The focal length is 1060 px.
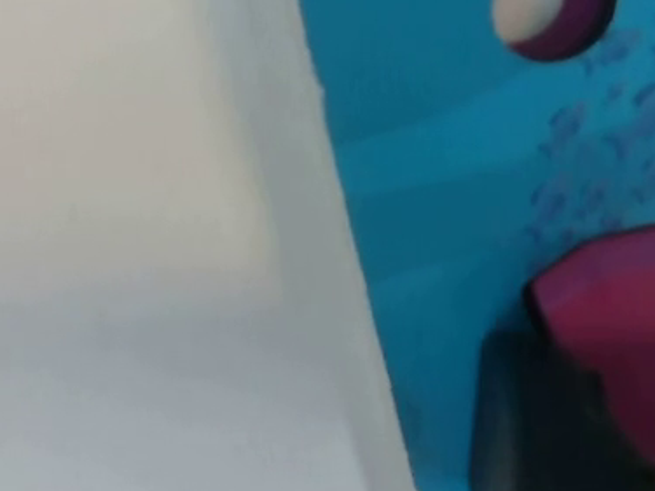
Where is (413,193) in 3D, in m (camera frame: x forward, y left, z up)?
(0.114, -0.009, 0.006)

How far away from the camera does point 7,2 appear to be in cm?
11.0

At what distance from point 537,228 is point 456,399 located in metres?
0.021

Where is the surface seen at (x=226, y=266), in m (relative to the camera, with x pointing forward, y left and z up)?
(0.122, 0.012, -0.002)

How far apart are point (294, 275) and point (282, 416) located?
0.059ft

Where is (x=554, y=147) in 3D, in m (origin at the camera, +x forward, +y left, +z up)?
(0.114, -0.024, 0.010)

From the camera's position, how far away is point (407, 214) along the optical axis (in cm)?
11.5

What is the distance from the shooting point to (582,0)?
0.110m

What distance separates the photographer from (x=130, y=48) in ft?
0.371

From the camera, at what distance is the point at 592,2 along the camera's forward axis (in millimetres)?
110

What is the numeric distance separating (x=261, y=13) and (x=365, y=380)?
0.146 ft

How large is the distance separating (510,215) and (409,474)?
3.5 cm

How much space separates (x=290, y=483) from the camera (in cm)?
13.1

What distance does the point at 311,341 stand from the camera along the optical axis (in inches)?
4.95

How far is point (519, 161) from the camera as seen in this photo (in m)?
0.114

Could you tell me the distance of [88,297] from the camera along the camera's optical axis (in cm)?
12.1

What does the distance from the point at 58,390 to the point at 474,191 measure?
0.175 feet
